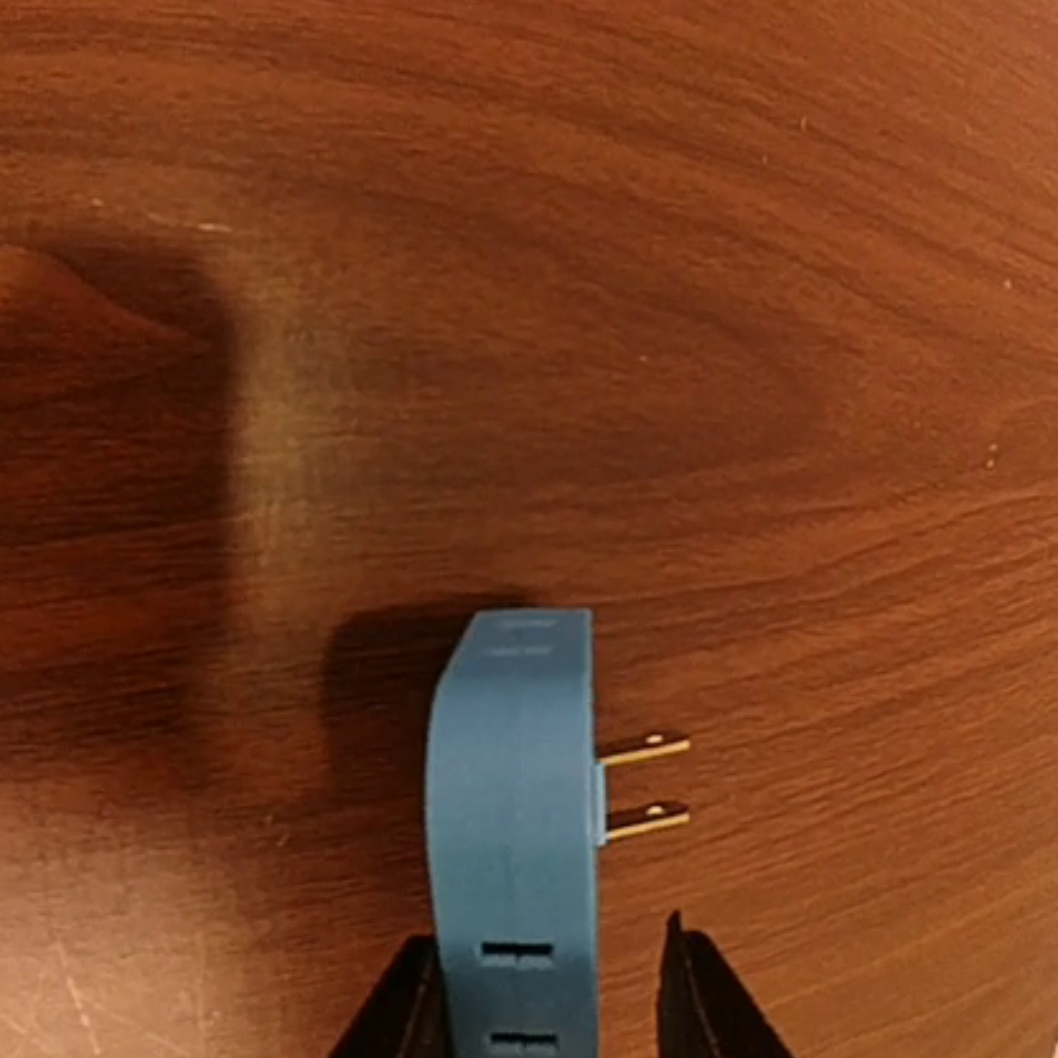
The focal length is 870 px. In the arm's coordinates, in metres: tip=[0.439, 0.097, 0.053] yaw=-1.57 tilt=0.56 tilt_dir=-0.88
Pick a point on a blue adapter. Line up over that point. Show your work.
Blue adapter: at (517, 848)
Going straight down, the gripper lands at: (555, 975)
Offset right in the image: about -0.007 m
Offset up in the image: about 0.022 m
Image right, in the arm's axes = (cos(yaw), sin(yaw)) = (cos(-1.57), sin(-1.57)) = (0.001, -1.000)
Image up, in the arm's axes = (-sin(yaw), cos(yaw)) = (1.000, 0.001)
Move = offset right * image right + offset up * image up = -0.007 * (0.001, -1.000) + 0.022 * (1.000, 0.001) = (0.022, 0.007) m
Goal = tip + move = (0.439, 0.097) + (0.022, 0.007) = (0.461, 0.104) m
Length of the move = sqrt(0.022^2 + 0.007^2) = 0.023 m
Already lined up (within 0.02 m)? 0.023 >= 0.02, so no
